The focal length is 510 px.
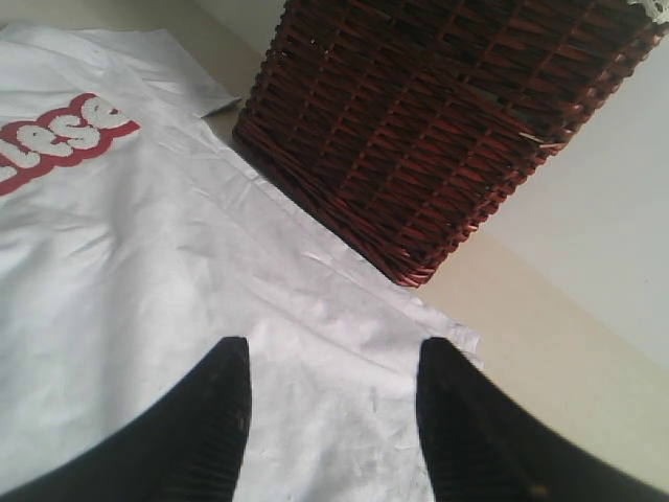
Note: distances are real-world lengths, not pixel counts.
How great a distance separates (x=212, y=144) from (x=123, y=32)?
219 millimetres

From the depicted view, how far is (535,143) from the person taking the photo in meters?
0.415

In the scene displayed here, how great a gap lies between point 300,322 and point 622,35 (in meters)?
0.313

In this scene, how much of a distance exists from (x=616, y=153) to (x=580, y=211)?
0.078 metres

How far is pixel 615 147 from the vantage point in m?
0.564

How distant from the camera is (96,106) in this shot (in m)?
0.494

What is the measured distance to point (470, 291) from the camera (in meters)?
0.569

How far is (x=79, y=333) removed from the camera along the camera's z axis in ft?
1.062

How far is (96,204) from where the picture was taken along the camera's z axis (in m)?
0.404

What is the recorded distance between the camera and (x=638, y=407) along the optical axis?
21.79 inches

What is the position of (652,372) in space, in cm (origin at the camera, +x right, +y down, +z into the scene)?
(38.3, 17.1, 62.1)

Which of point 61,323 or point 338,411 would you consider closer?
point 61,323

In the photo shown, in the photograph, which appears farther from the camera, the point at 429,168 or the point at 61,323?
the point at 429,168

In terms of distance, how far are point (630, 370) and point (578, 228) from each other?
173 mm

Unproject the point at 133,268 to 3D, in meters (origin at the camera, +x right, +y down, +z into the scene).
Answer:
(-0.144, 0.028, 0.373)

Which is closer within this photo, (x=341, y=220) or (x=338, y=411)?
(x=338, y=411)

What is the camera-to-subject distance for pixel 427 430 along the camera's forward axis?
10.9cm

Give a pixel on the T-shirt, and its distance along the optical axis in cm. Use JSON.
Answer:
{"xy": [157, 229], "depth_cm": 40.9}
